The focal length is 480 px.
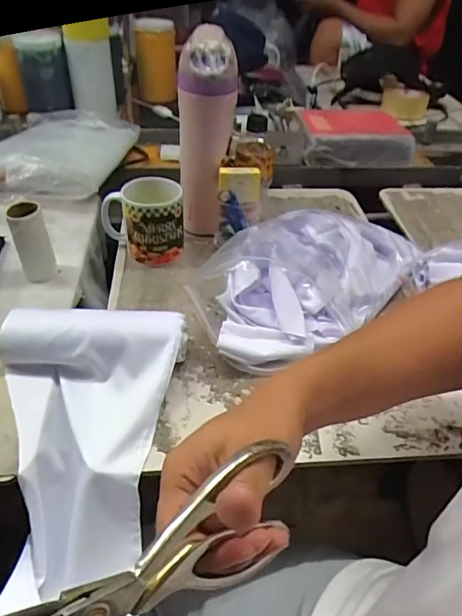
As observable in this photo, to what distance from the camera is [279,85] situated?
1197 mm

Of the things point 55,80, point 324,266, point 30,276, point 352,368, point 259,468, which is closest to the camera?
point 259,468

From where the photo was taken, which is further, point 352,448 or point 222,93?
point 222,93

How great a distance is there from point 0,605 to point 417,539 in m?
1.07

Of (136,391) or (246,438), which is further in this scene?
(136,391)

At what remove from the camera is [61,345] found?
1.676 ft

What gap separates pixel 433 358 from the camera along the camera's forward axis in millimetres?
373

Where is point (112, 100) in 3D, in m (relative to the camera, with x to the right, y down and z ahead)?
(-0.268, -0.469, 1.092)

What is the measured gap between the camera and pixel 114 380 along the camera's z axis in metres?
0.51

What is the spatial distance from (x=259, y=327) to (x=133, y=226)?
23.3cm

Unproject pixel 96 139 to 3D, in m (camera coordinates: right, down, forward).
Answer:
(-0.258, -0.324, 0.925)

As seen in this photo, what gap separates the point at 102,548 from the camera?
0.46m

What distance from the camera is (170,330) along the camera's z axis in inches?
20.37

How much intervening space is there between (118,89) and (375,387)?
1.04 m

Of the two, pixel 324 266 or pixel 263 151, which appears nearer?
pixel 324 266

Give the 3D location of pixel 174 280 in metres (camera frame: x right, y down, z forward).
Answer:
(-0.078, -0.038, 0.667)

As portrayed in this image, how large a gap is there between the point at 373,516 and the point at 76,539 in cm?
96.5

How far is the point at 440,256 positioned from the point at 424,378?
12.88 inches

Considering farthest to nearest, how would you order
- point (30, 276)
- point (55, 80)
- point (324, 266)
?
1. point (55, 80)
2. point (30, 276)
3. point (324, 266)

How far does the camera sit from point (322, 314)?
566 mm

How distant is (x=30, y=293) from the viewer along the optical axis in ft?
2.07

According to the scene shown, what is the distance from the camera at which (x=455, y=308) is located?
0.38 m

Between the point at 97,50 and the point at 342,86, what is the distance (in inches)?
24.82
